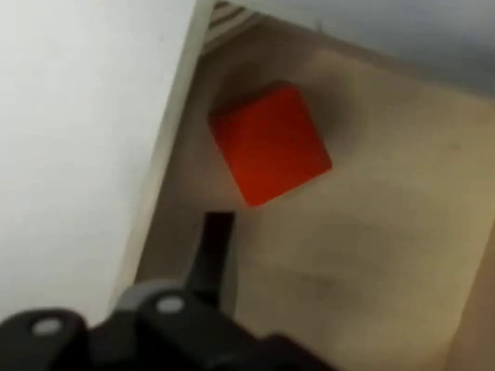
Input: Please determine how far apart the wooden box at (417, 265) and the orange block at (264, 130) are. Answer in mm. A rough figure will do.
Output: 86 mm
Input: Edge to edge, how wide is the orange block at (264, 130)? Answer in mm. A rough figure will do.
Output: 30 mm
Input: I'd like the distance from the camera to the orange block at (264, 130). Answer in mm. A rough figure will do.
Output: 213 mm
Input: Depth reading at the wooden box at (417, 265)? Answer in mm. A rough figure will do.
Output: 257 mm
